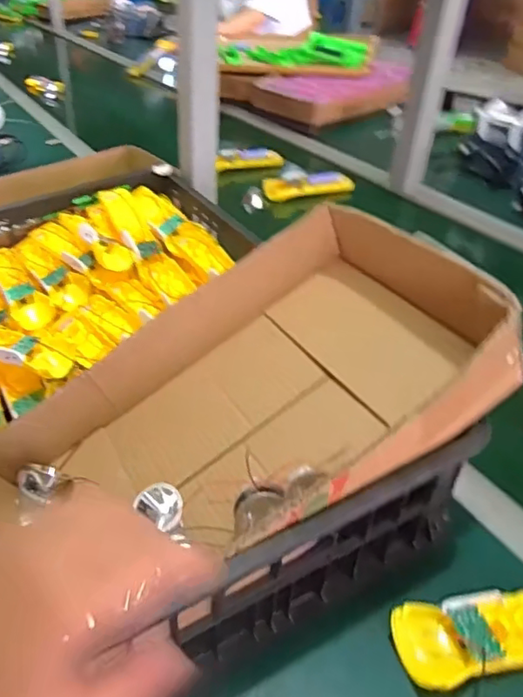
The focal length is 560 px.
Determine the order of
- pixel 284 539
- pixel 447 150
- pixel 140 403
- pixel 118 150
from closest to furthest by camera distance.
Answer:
pixel 284 539 → pixel 140 403 → pixel 118 150 → pixel 447 150

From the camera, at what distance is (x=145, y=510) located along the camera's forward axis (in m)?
0.475

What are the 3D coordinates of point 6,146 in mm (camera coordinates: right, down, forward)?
(-538, -432, 1059)

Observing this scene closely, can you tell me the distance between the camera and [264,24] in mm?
1823

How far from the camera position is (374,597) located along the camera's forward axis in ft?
1.679

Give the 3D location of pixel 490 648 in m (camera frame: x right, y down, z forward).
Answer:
(0.150, 0.205, 0.482)

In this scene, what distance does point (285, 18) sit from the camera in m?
1.931

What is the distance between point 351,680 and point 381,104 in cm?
112.0

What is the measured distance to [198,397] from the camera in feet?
1.801

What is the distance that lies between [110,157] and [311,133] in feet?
1.702

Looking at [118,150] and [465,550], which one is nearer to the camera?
[465,550]

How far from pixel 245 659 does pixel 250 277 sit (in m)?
0.320

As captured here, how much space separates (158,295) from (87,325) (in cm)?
9.0

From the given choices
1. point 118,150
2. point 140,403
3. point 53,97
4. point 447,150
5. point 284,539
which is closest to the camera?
point 284,539

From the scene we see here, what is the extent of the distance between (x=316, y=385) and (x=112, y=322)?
238mm

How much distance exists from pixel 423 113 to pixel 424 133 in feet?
0.116

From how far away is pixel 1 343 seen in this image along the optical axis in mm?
582

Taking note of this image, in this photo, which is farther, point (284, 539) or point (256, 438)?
point (256, 438)

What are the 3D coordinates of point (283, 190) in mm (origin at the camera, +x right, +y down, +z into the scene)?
(31, -301, 1042)

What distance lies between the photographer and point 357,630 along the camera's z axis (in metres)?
0.496

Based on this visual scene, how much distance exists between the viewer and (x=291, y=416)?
52.8 centimetres

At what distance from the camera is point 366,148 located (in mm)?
1257

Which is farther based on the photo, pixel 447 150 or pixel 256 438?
pixel 447 150
